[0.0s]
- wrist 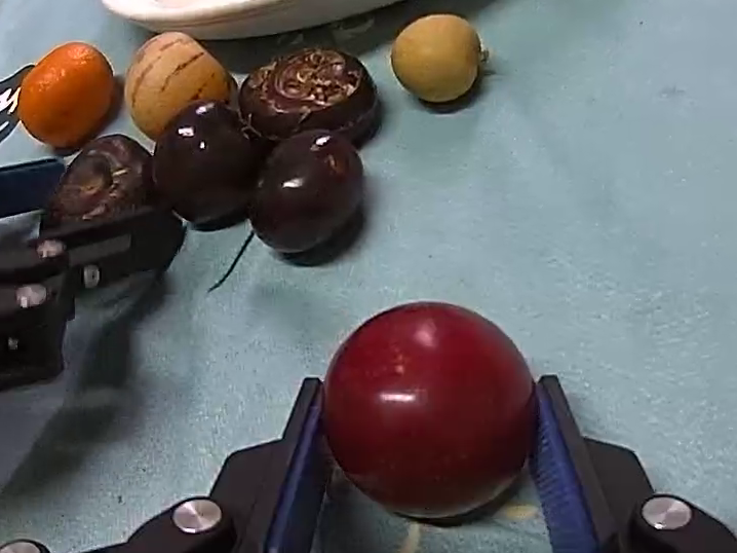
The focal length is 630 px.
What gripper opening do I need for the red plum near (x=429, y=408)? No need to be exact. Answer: 0.04m
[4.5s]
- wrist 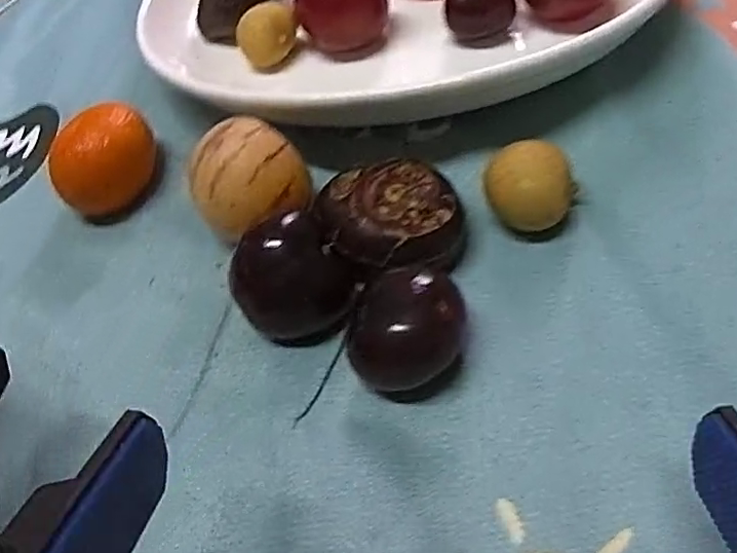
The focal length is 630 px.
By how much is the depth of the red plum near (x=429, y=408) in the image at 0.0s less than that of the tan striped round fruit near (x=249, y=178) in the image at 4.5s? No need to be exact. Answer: 0.08m
